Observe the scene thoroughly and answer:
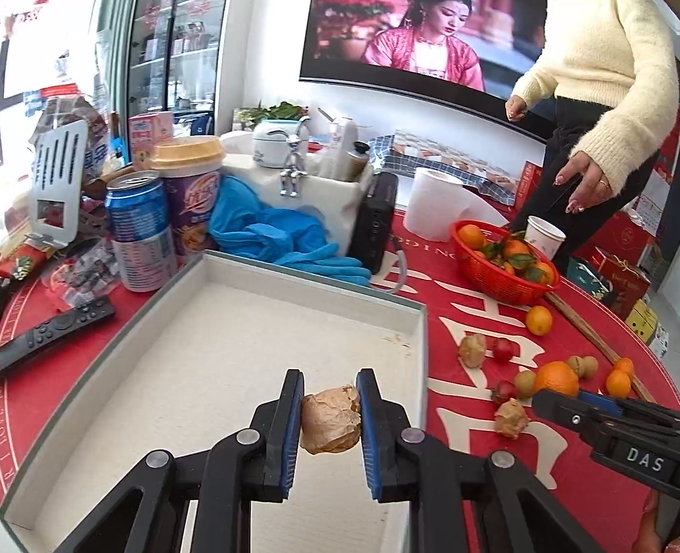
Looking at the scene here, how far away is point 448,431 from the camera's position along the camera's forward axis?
0.185m

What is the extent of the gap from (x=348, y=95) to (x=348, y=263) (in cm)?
172.7

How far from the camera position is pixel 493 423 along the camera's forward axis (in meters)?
0.192

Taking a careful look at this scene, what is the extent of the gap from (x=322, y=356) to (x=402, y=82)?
69.59 inches

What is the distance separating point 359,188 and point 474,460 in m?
0.269

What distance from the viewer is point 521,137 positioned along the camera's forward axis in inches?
58.13

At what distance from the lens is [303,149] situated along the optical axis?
0.938ft

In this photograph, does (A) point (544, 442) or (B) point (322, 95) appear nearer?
(A) point (544, 442)

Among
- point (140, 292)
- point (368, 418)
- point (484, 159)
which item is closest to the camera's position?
point (368, 418)

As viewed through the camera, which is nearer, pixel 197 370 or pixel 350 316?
pixel 197 370

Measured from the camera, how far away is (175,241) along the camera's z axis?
0.285 m

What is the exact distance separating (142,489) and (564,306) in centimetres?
48.0

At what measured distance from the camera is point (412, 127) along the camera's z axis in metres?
1.645

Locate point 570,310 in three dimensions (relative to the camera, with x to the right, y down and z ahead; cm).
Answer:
(33.3, 4.0, 34.0)

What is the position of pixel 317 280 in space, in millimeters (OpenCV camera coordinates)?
(-19, 3, 251)

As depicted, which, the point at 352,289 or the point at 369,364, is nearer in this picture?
the point at 369,364

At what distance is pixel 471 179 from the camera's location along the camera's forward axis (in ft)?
4.661

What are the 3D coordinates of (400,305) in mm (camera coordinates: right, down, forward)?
(49, 23, 242)

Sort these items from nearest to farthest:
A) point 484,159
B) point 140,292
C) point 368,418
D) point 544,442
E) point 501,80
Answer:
point 368,418
point 544,442
point 140,292
point 501,80
point 484,159

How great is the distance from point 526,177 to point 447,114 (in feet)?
1.984

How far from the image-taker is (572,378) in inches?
5.97

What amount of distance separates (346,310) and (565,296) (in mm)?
389

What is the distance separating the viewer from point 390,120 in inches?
65.25
